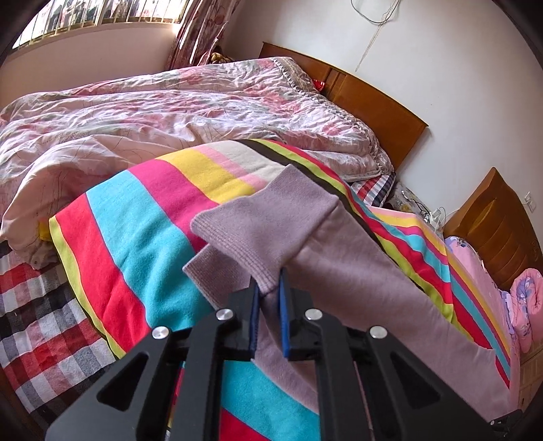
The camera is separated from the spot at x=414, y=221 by 433 millimetres.
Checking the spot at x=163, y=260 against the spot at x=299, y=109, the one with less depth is the spot at x=163, y=260.
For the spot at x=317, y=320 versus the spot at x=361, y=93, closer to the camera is the spot at x=317, y=320.
